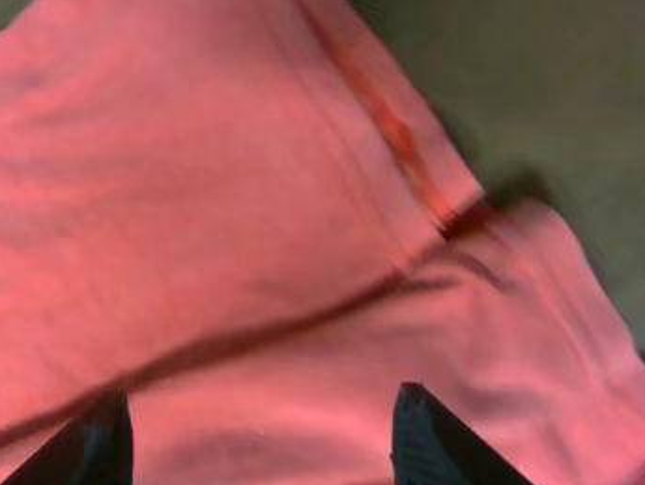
Looking at this photo, what's the depth of the point at column 14, row 411 (millimetres)?
=> approximately 242 mm
Estimate the camera's range to the point at column 393, row 311. (in millimetres)
=> approximately 223 mm
Give the depth of the point at column 531, row 205 relative to the camera. (in millimetres)
=> approximately 214 mm
Depth of the point at column 150, row 180 from the viewer (millimetres)?
=> approximately 226 mm
Calculate the distance from the point at column 14, row 411 to the point at column 247, row 251. (in millimetres)
=> approximately 121 mm
Camera-to-point at column 530, row 319 range (millimetres)?
=> approximately 219 mm
